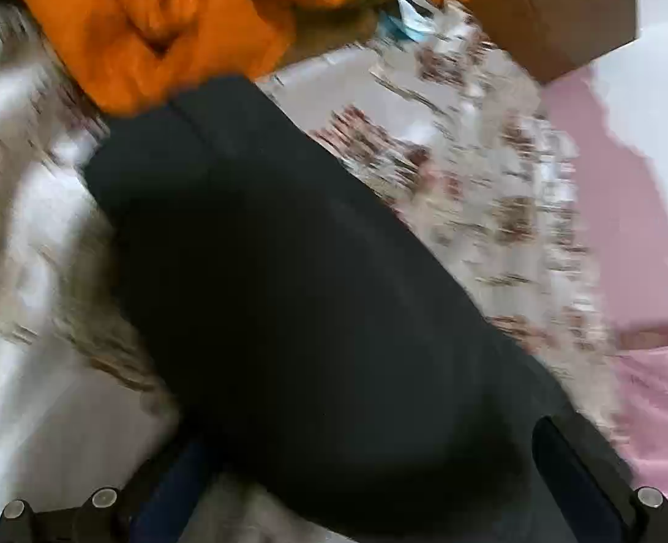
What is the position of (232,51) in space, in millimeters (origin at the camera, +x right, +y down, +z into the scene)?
(-49, -102, 149)

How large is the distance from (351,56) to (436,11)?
28.4cm

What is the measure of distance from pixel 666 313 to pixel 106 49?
1239 millimetres

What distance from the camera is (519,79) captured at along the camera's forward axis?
0.730 m

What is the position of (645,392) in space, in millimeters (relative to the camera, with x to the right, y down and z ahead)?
(883, 327, 765)

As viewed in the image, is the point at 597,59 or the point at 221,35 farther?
the point at 597,59

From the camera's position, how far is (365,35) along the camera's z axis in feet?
0.979

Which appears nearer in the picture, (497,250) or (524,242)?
(497,250)

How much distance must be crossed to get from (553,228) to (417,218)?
24.06 inches

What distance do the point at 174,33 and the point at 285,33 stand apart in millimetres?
92

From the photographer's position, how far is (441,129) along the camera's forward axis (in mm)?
303

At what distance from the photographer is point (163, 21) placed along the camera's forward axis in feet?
0.356

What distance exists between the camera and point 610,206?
2.920 ft

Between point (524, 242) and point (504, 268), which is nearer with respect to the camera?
point (504, 268)

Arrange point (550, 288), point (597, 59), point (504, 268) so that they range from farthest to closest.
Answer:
point (597, 59) > point (550, 288) > point (504, 268)

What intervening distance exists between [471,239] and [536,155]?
0.616 metres

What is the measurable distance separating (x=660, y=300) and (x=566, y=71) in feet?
2.466

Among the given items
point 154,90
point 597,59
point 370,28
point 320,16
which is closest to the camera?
point 154,90

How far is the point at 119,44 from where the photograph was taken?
0.361ft

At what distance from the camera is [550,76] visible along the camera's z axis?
0.911 meters

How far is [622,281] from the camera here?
86.2cm

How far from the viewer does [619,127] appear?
843 mm

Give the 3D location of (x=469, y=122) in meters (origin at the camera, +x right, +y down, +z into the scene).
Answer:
(0.188, -0.220, 0.491)
